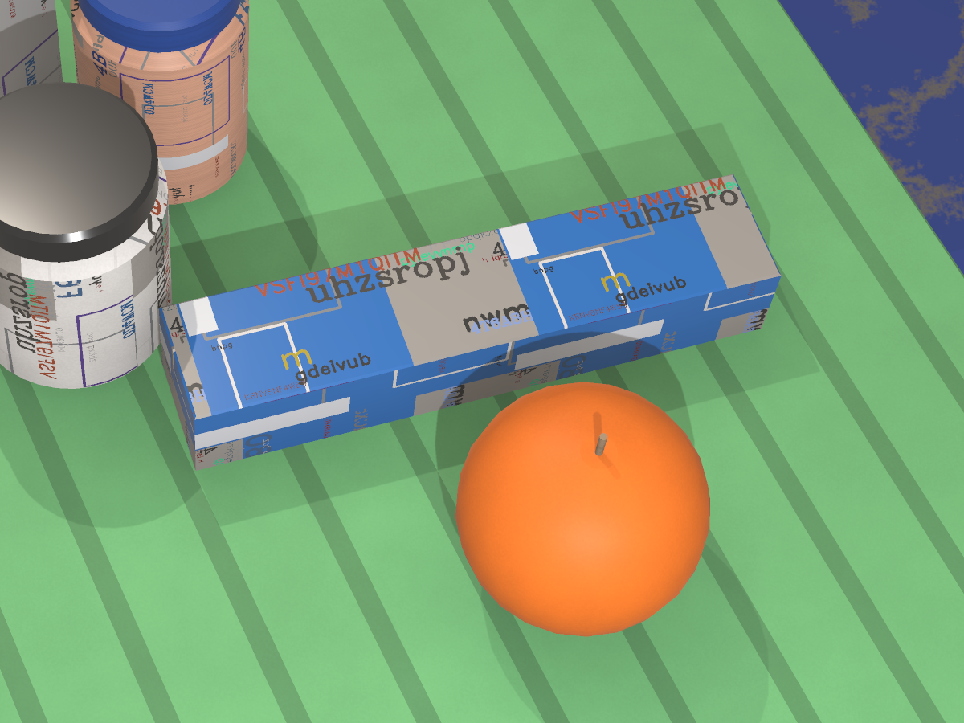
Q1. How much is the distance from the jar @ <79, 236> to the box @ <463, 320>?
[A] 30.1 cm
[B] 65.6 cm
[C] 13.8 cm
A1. [C]

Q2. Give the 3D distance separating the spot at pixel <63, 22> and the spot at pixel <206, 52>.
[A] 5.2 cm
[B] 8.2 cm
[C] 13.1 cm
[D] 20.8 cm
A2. [C]

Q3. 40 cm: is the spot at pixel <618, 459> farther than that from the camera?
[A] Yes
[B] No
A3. [A]

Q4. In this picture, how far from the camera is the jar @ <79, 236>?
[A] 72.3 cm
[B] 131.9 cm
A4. [A]

